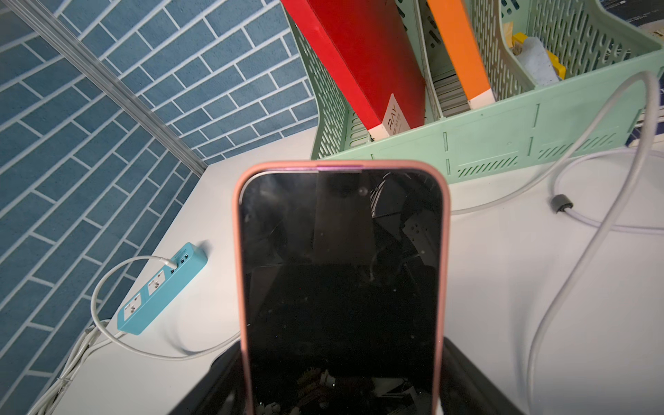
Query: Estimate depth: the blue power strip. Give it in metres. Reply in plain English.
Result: 0.382 m.
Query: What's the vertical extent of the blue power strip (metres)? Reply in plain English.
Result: It stands 0.032 m high.
